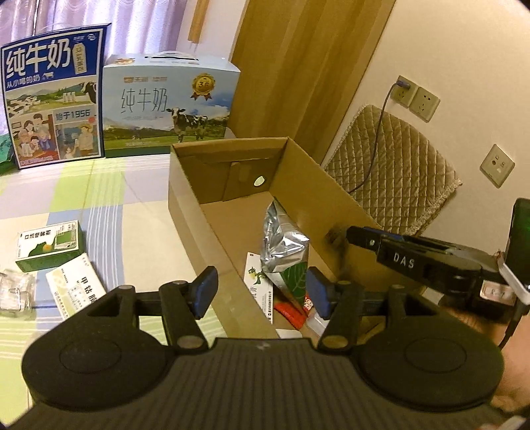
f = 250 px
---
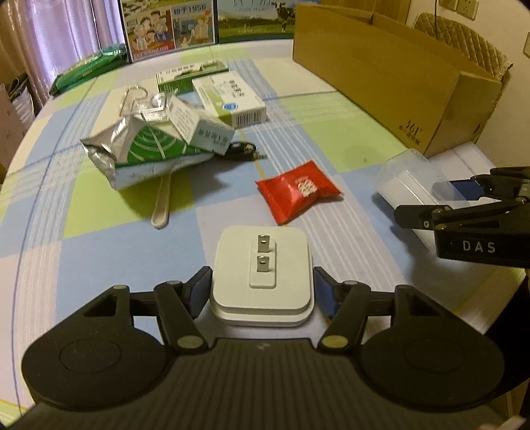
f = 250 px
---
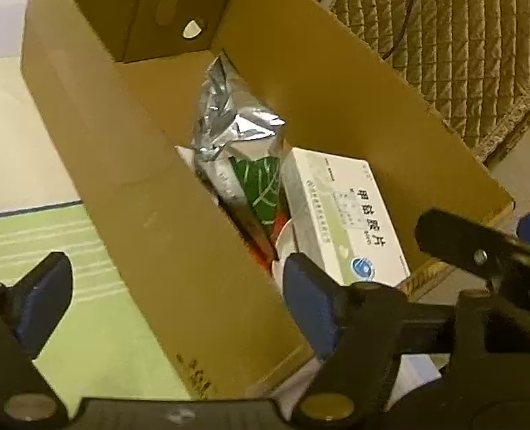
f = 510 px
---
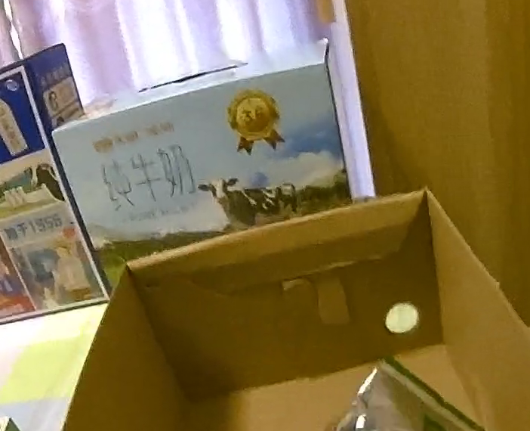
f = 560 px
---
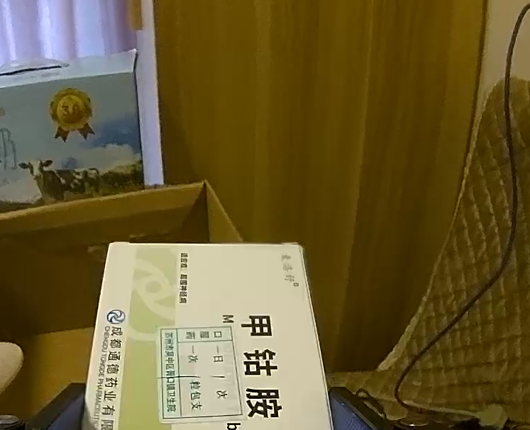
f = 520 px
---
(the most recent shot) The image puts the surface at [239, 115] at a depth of 736mm.
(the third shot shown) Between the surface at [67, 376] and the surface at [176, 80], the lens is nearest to the surface at [67, 376].
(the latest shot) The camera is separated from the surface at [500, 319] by 675mm.
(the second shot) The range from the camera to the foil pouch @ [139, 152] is 176mm.
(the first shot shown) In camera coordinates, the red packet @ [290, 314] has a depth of 312mm.
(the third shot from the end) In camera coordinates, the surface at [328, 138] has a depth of 440mm.
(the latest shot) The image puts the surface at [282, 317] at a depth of 155mm.
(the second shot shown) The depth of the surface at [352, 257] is 189mm.
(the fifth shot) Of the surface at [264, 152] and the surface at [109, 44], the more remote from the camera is the surface at [109, 44].
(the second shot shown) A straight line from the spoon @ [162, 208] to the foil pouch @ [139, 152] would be 57mm long.
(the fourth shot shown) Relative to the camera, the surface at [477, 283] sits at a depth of 280mm.
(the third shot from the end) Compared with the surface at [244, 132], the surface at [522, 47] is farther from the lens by 265mm.
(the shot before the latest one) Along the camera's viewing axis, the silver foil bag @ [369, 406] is 298mm out.
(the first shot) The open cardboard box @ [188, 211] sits 287mm from the camera.
